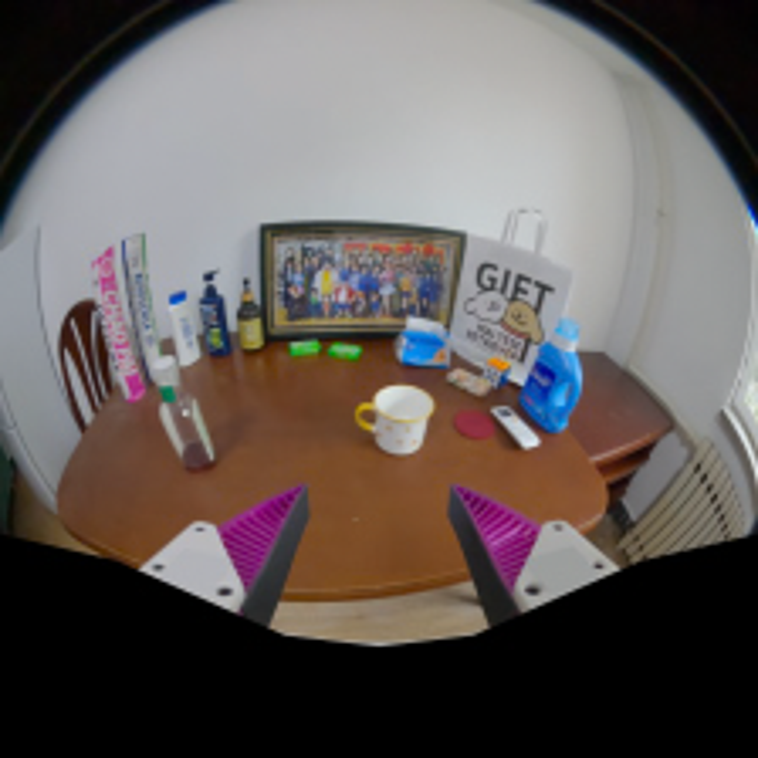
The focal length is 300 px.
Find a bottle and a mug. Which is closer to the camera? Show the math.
Bottle: pixel (549, 390), depth ~ 56.4 cm
Mug: pixel (394, 431), depth ~ 48.7 cm
Compare the depths: 48.7 < 56.4
Closer: mug
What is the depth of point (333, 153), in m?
0.653
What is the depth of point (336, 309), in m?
0.829
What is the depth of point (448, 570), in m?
0.331
